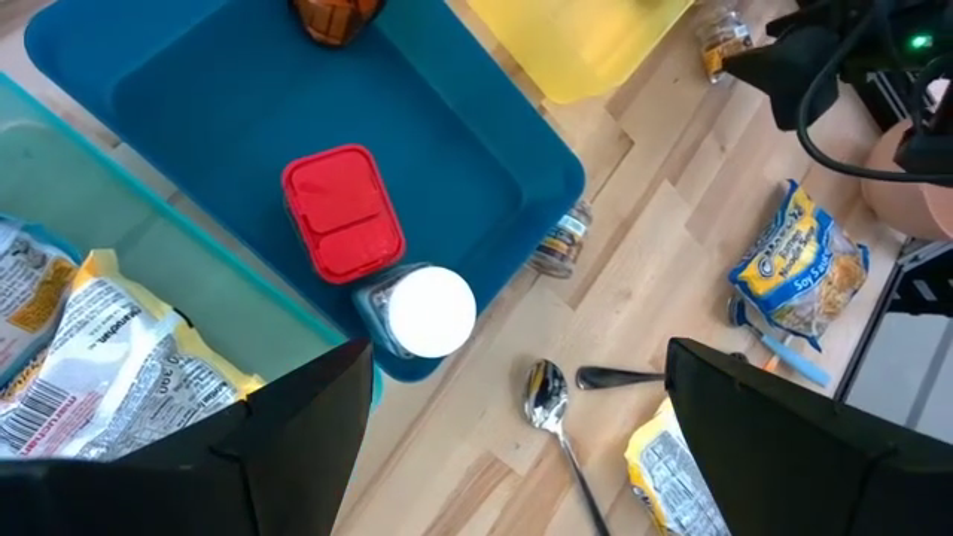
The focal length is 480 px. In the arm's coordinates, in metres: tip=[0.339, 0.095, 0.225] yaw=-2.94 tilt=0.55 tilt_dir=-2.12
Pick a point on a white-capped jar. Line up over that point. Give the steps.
White-capped jar: pixel (429, 311)
Going straight down, the gripper lands at: (398, 324)
Gap right in the image ≈ 0.016 m
Gap up in the image ≈ 0.006 m
Image right, in the arm's axes = (cos(yaw), sin(yaw)) = (cos(-2.94), sin(-2.94)) = (-0.980, -0.200)
Image up, in the arm's axes = (-sin(yaw), cos(yaw)) = (0.200, -0.980)
Move = gap right × image right + gap up × image up = 0.016 × (-0.980, -0.200) + 0.006 × (0.200, -0.980) = (-0.014, -0.009) m
Goal = tip + move = (0.339, 0.095) + (-0.014, -0.009) = (0.325, 0.086) m
Distance to move = √((-0.014)² + (-0.009)²) = 0.017 m
Already lined up (within 0.02 m)? 0.017 < 0.02, so yes
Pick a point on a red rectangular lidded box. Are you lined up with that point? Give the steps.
Red rectangular lidded box: pixel (343, 212)
Going straight down, the gripper lands at: (398, 324)
Gap right in the image ≈ -0.023 m
Gap up in the image ≈ 0.057 m
Image right, in the arm's axes = (cos(yaw), sin(yaw)) = (cos(-2.94), sin(-2.94)) = (-0.980, -0.200)
Image up, in the arm's axes = (-sin(yaw), cos(yaw)) = (0.200, -0.980)
Move = gap right × image right + gap up × image up = -0.023 × (-0.980, -0.200) + 0.057 × (0.200, -0.980) = (0.034, -0.051) m
Goal = tip + move = (0.339, 0.095) + (0.034, -0.051) = (0.373, 0.044) m
Distance to move = √(0.034² + (-0.051)²) = 0.061 m
Lined up (within 0.02 m)? 0.061 ≥ 0.02, so no
